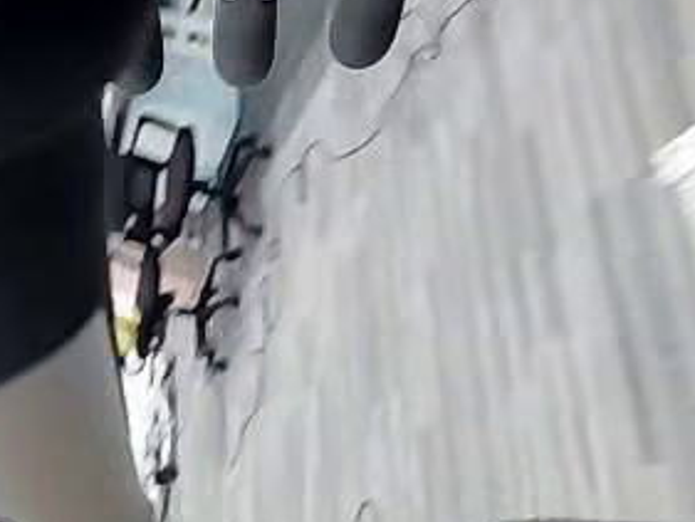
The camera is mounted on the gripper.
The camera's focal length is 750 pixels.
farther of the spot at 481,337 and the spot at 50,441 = The spot at 481,337.
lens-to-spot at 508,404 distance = 1.40 m.
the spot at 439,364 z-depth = 1.63 m.
